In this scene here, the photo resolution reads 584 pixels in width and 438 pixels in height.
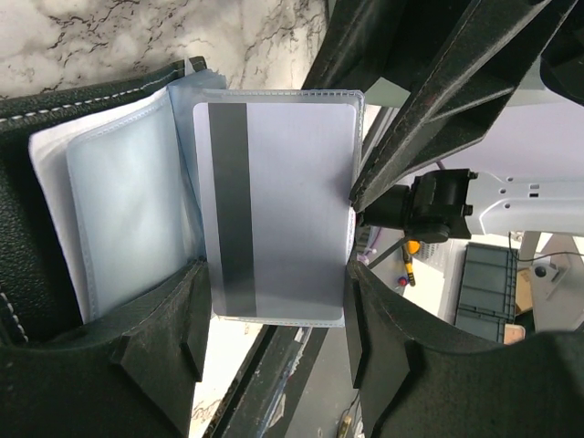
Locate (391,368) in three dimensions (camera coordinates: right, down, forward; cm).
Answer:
(2.0, 3.0, 7.4)

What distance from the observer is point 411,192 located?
480 millimetres

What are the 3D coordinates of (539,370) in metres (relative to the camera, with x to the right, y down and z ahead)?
(0.024, 0.014, 0.035)

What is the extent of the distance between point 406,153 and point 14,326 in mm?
133

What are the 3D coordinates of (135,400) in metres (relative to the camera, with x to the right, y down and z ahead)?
(-0.032, 0.036, 0.072)

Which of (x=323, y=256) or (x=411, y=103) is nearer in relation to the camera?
(x=411, y=103)

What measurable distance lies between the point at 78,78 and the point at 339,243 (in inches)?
4.95

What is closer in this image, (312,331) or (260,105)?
(260,105)

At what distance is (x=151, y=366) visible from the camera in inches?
3.12

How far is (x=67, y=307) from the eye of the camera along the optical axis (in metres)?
0.111

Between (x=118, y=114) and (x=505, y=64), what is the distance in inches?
5.39

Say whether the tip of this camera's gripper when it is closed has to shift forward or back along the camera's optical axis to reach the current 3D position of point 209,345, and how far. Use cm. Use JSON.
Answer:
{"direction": "forward", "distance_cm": 10.2}

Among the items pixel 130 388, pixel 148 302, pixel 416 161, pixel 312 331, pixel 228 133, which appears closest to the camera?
pixel 130 388

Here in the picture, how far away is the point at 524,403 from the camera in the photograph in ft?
0.122

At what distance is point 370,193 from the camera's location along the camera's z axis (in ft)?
0.413

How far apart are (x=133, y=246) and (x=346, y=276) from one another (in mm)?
76

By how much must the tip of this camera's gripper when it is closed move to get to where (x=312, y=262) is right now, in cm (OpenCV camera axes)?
(1.3, -0.4, -1.2)

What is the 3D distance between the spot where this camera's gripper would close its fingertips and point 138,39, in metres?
0.127

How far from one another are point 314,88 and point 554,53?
0.153 m

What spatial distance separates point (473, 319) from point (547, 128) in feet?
7.456

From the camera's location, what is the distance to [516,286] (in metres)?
2.562

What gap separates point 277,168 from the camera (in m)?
0.123

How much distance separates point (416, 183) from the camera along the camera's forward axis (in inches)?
18.92

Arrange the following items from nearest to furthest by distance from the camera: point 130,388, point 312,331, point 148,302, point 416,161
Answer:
point 130,388, point 148,302, point 416,161, point 312,331

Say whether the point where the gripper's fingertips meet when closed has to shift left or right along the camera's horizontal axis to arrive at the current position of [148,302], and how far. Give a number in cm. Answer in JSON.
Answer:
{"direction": "left", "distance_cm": 3.3}

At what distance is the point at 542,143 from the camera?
0.632 metres
